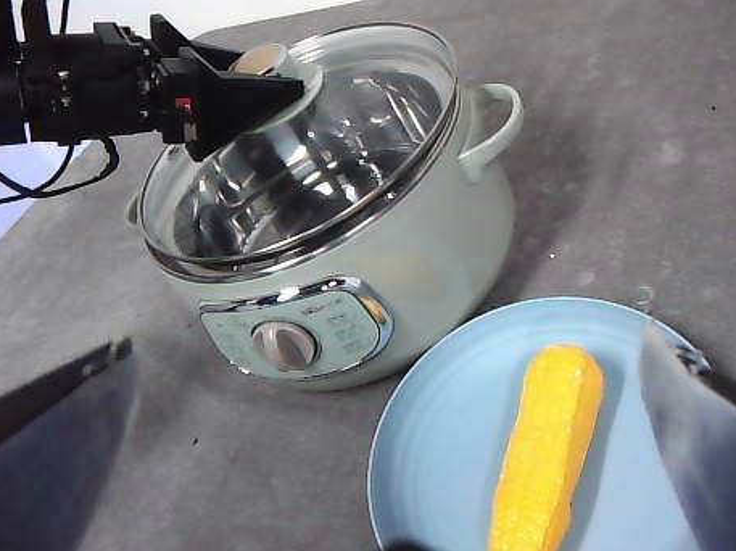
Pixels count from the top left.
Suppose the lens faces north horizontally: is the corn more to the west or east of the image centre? east
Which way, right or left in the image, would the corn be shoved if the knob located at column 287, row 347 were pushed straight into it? right
